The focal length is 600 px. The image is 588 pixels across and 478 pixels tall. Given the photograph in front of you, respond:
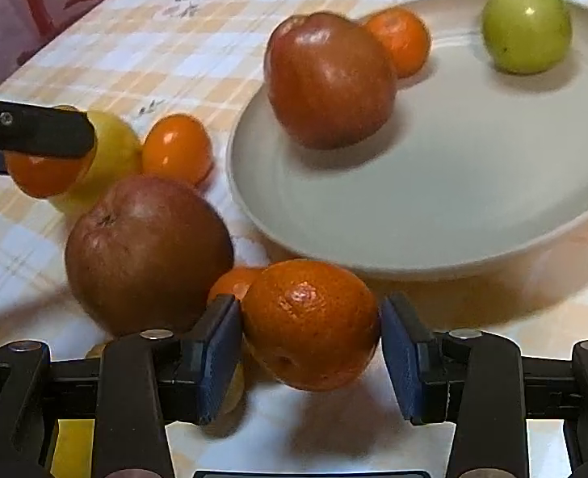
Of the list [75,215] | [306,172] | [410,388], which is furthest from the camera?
[75,215]

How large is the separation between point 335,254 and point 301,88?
7.7 cm

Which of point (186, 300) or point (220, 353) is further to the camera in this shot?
point (186, 300)

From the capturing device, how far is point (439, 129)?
0.271 metres

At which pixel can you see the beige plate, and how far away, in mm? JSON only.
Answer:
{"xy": [469, 184], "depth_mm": 243}

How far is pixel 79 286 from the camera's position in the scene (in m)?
0.220

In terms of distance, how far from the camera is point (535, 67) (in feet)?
0.862

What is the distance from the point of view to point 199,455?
0.203 meters

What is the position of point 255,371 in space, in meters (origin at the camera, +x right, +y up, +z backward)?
(-0.014, -0.049, -0.221)

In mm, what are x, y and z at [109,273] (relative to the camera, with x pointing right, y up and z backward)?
(-67, -13, -212)

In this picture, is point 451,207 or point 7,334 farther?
point 7,334

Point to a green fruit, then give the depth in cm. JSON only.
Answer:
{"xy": [526, 27], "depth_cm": 25.1}

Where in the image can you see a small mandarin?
(401, 39)

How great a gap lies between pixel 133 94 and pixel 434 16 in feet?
0.721

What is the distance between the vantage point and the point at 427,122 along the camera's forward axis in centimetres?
27.8

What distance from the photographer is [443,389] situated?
0.099 metres

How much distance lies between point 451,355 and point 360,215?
0.151 metres

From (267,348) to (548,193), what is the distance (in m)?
0.142

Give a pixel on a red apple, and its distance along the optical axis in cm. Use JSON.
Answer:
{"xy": [332, 79], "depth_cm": 25.4}

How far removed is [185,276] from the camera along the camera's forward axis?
215 mm

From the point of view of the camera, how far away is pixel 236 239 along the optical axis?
275 mm
